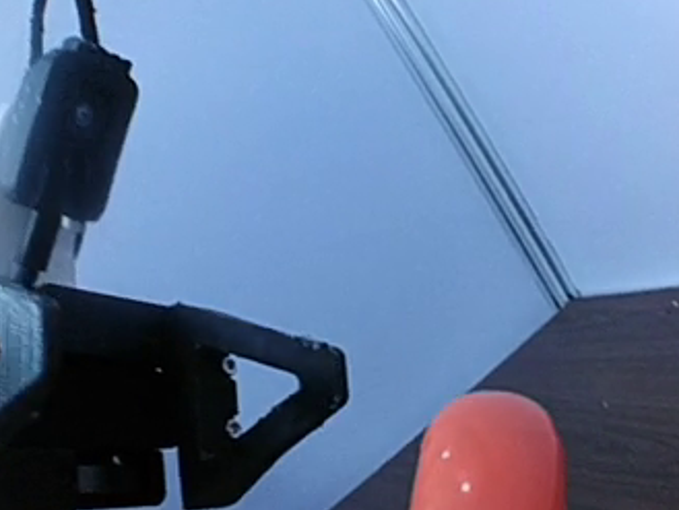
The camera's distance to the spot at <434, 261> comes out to 85 cm.
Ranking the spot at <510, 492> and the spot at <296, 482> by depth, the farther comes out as the spot at <296, 482>.
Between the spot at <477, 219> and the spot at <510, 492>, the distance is 82 cm.
